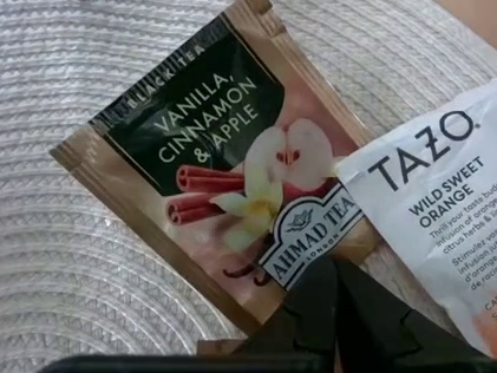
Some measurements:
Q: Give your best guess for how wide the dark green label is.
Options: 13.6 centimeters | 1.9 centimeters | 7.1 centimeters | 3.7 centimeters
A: 3.7 centimeters
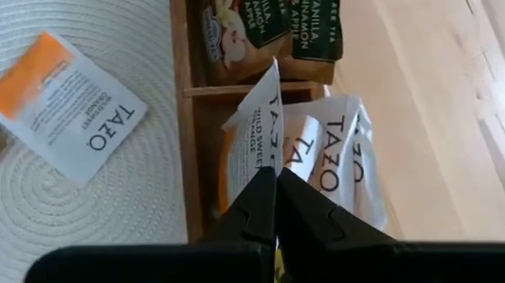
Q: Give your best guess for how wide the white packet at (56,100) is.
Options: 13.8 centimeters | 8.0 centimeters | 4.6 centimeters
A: 8.0 centimeters
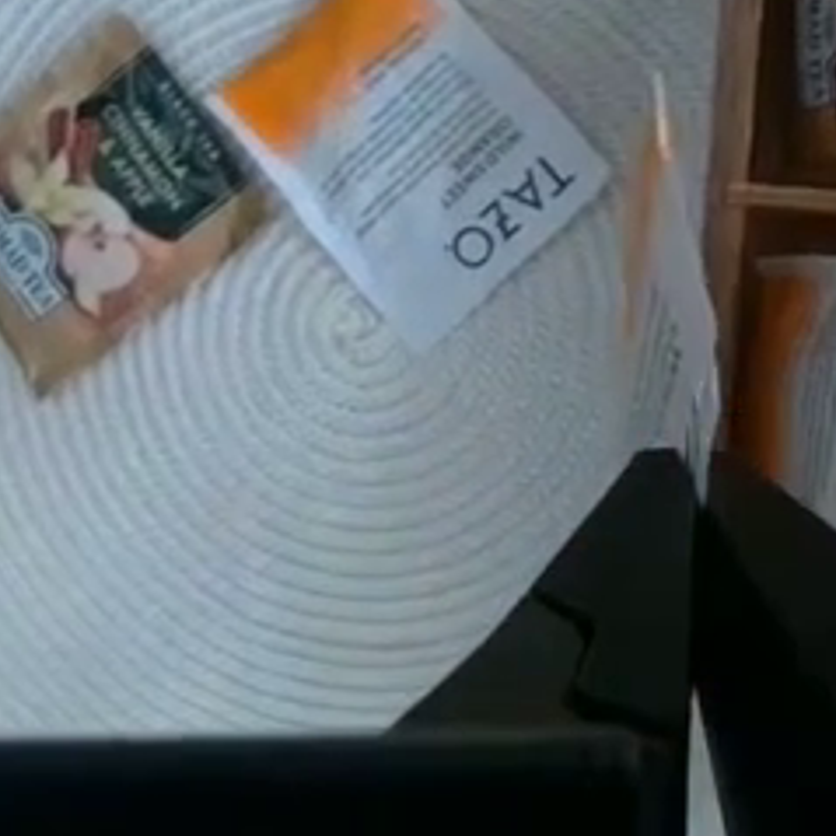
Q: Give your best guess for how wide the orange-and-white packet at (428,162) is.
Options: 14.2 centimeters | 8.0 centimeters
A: 8.0 centimeters
